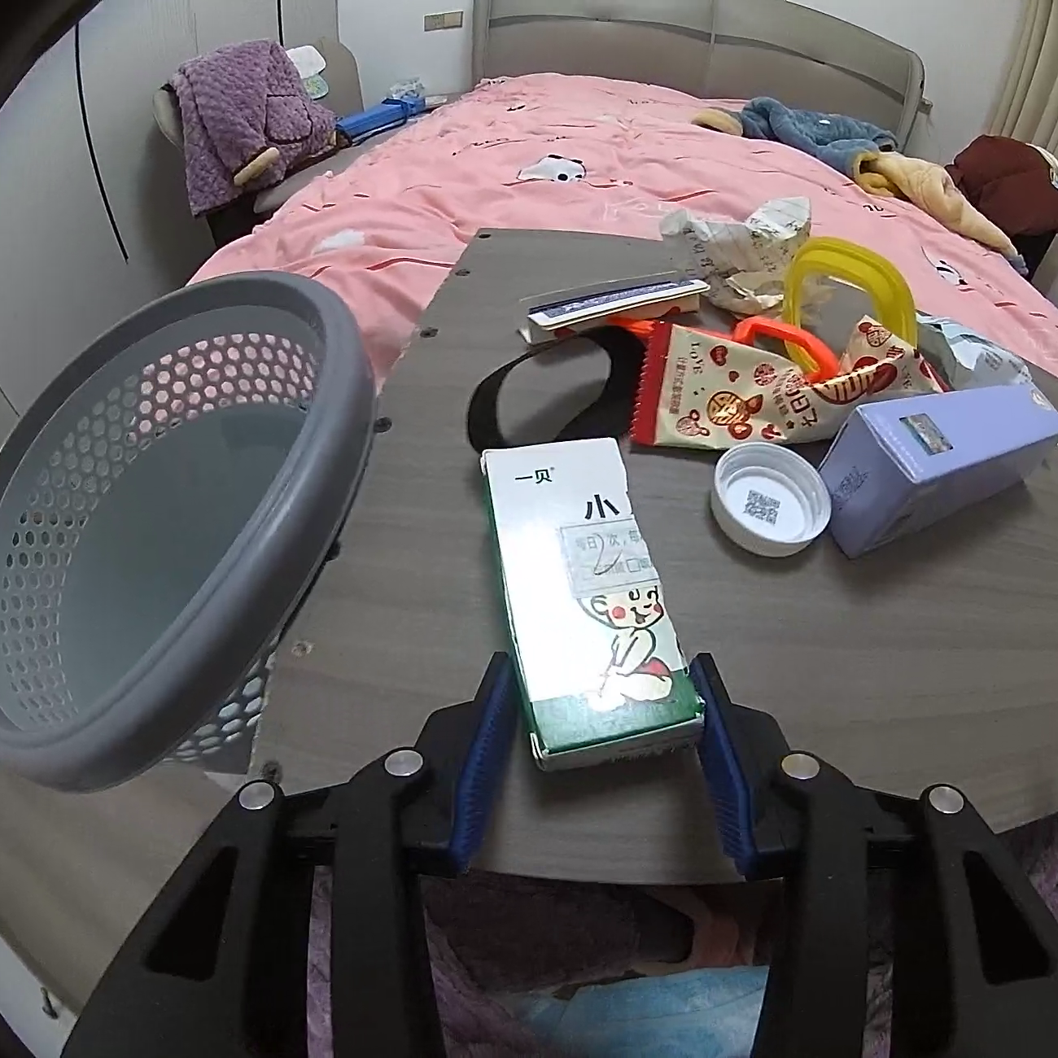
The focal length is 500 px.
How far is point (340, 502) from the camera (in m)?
0.145
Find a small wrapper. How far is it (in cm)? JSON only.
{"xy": [709, 391], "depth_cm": 17.4}
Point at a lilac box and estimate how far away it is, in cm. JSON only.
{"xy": [907, 461], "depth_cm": 12.3}
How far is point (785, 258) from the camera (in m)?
0.200
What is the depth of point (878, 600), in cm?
15.1
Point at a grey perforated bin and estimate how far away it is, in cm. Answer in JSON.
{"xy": [238, 504], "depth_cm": 30.6}
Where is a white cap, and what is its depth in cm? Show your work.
Location: (767, 497)
Edges: (723, 454), (810, 541)
Span in the image = √((810 − 723)² + (541 − 454)²) = 123 px
True span ≈ 4.1 cm
Distance from the camera = focal length × true span ÷ span in the image = 500 × 4.1 ÷ 123 = 16.7 cm
